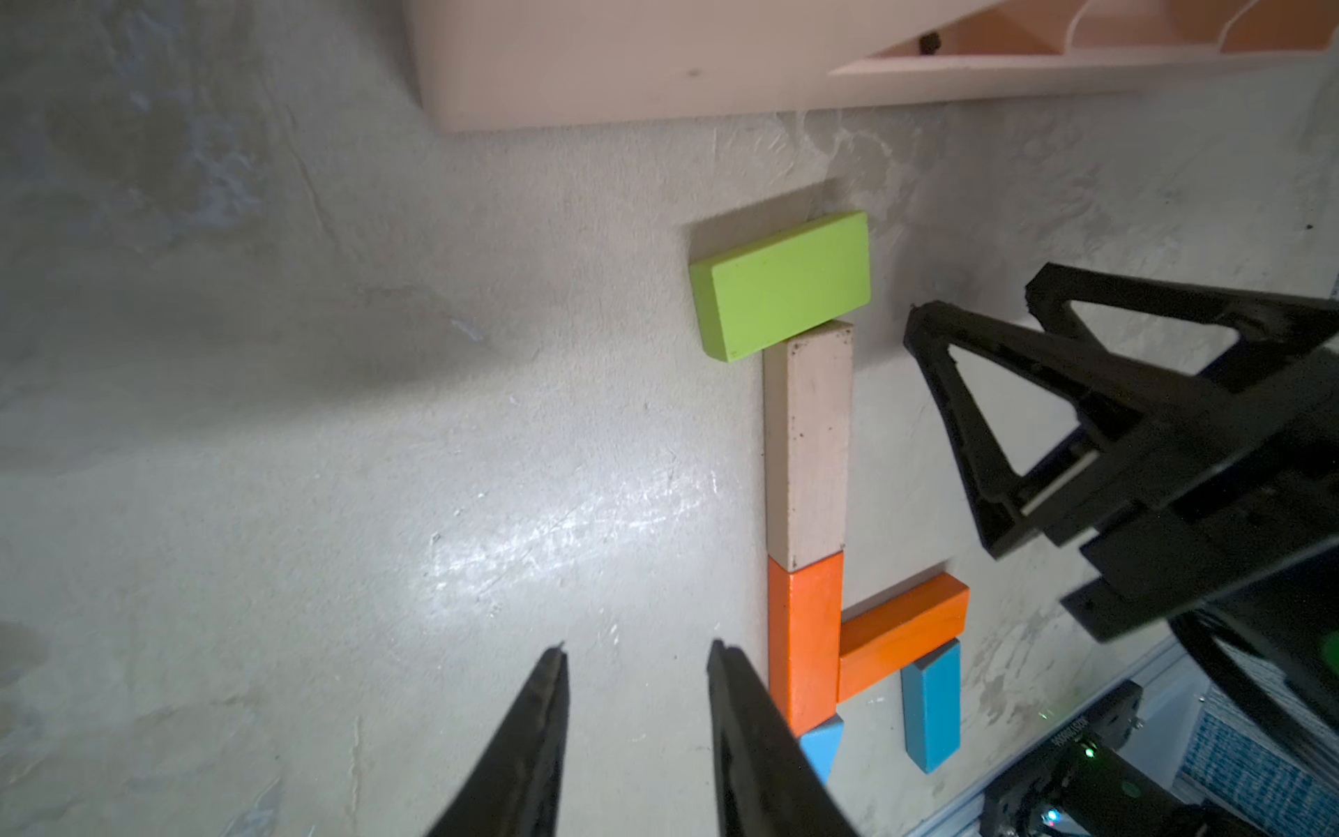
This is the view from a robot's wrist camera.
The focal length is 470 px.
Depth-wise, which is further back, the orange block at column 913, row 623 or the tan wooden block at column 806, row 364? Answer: orange block
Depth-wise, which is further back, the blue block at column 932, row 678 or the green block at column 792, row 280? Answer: blue block
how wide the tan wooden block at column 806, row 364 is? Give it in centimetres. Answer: 3.1
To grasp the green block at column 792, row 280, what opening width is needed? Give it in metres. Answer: 0.030
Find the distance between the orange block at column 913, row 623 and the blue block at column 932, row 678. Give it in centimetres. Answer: 4.7
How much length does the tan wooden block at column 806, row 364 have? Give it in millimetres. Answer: 87
